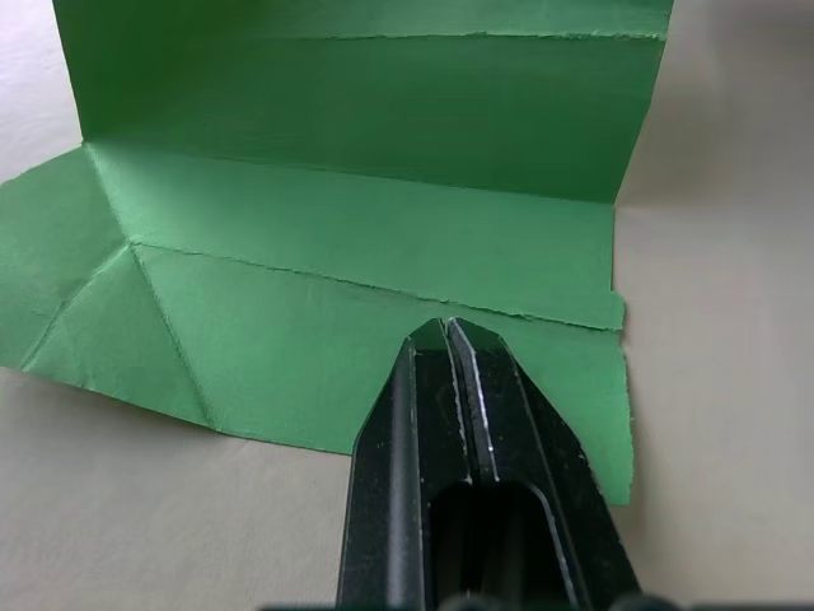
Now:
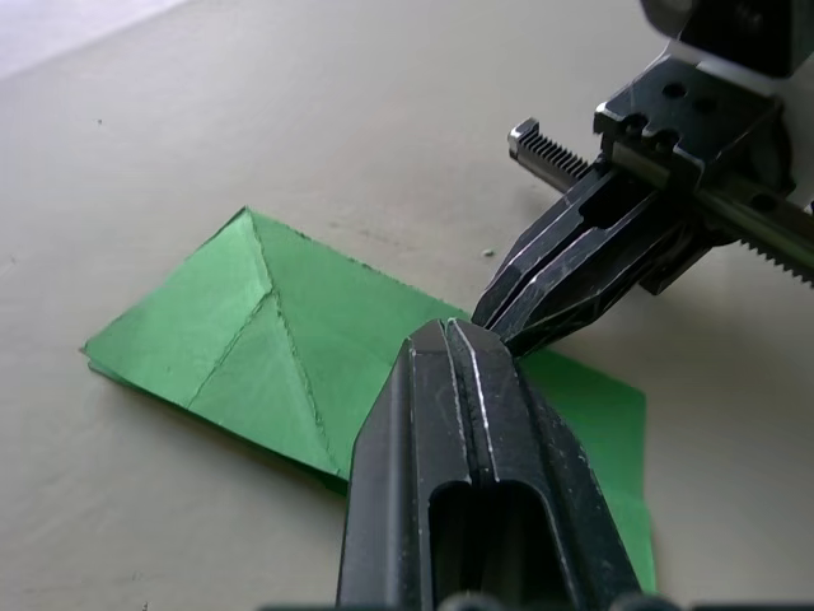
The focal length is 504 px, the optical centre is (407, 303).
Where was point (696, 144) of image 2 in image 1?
out of view
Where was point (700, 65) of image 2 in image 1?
out of view
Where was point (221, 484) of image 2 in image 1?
[104, 470]
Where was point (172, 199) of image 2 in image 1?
[5, 165]
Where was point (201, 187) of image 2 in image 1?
[38, 142]
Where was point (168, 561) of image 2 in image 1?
[57, 574]
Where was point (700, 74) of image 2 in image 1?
out of view
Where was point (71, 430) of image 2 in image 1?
out of view
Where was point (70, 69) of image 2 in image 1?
out of view
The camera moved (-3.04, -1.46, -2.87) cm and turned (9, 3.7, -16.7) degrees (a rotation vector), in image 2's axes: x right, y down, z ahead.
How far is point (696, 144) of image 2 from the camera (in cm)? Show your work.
Same point in image 1: out of view, so can't triangulate
Estimated depth ~ 12.7 cm
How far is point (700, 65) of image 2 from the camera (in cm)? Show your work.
Same point in image 1: out of view, so can't triangulate
Estimated depth ~ 14.0 cm
